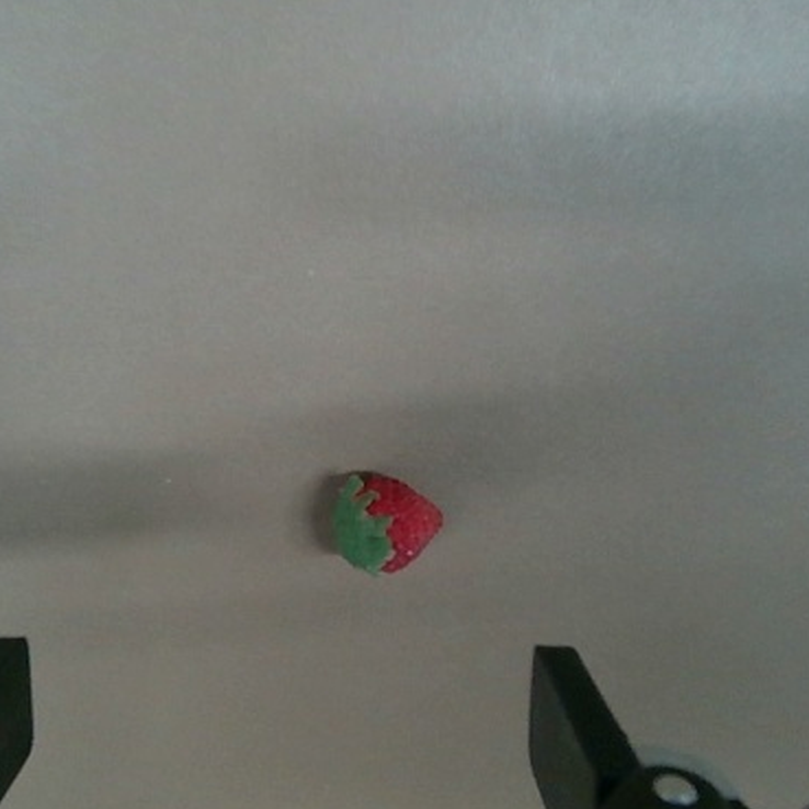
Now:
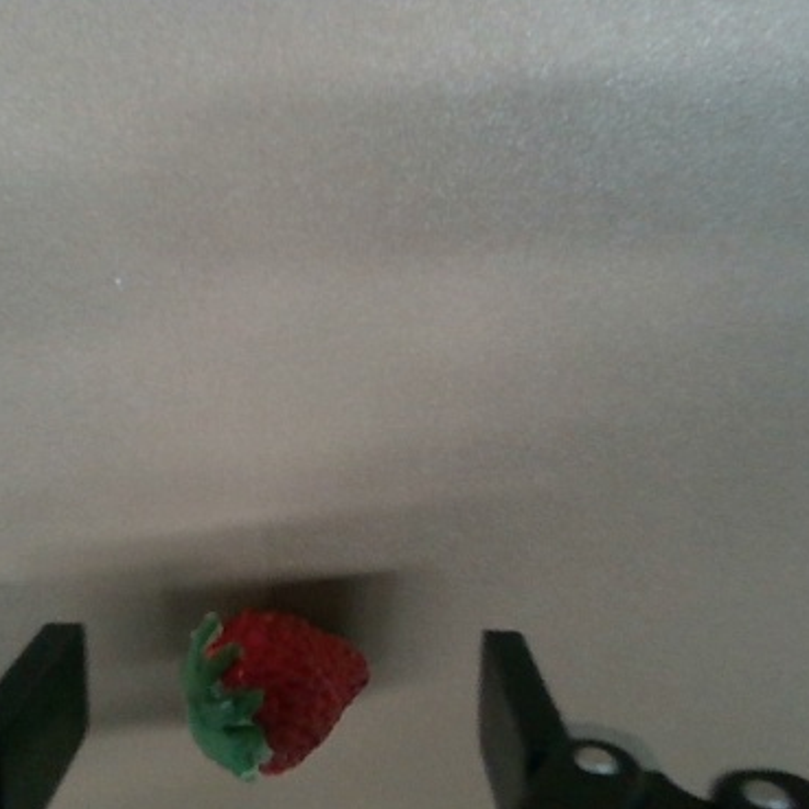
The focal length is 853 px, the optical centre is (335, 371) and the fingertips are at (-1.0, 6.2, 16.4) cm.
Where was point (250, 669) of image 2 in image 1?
[382, 505]
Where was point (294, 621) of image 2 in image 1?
[404, 487]
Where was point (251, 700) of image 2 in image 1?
[385, 522]
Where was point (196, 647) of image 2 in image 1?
[346, 494]
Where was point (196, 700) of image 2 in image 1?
[342, 523]
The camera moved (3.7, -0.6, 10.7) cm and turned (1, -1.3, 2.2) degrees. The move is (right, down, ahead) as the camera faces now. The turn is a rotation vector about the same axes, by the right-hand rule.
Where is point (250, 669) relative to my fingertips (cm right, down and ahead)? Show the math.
In image 1: (382, 505)
Lens distortion: small
With the camera's turn undone = (382, 505) rotated by (-1, 1.3, -2.2) degrees = (407, 518)
Parallax in x = 407 - 250 = 157 px
Pixels from centre = 407 - 335 = 72 px
Depth = (focal length * move right - pixels from centre * move ahead) / parallax = (853 * 3.7 - 72 * 10.7) / 157 = (3156.1 - 770.4) / 157 = 2385.7 / 157 = 15.2 cm
Right of the camera = (x - centre x) * depth / focal length = (250 - 335) * 15.2 / 853 = -1.5 cm
Down from the camera = (y - centre y) * depth / focal length = (669 - 371) * 15.2 / 853 = 5.3 cm
Offset = (right, down, depth) - fingertips = (-1.5, 5.3, 15.2) - (-1.0, 6.2, 16.4) = (-0.5, -0.9, -1.2) cm
Is that point where the fingertips would close? yes
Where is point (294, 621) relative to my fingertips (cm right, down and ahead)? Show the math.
In image 1: (404, 487)
Lens distortion: small
With the camera's turn undone = (404, 487) rotated by (-1, 1.3, -2.2) degrees = (428, 499)
Parallax in x = 428 - 294 = 134 px
Pixels from centre = 428 - 335 = 93 px
Depth = (focal length * move right - pixels from centre * move ahead) / parallax = (853 * 3.7 - 93 * 10.7) / 134 = (3156.1 - 995.1) / 134 = 2161 / 134 = 16.1 cm
Right of the camera = (x - centre x) * depth / focal length = (294 - 335) * 16.1 / 853 = -0.8 cm
Down from the camera = (y - centre y) * depth / focal length = (621 - 371) * 16.1 / 853 = 4.7 cm
Offset = (right, down, depth) - fingertips = (-0.8, 4.7, 16.1) - (-1.0, 6.2, 16.4) = (0.2, -1.5, -0.3) cm
Is that point where the fingertips would close? maybe
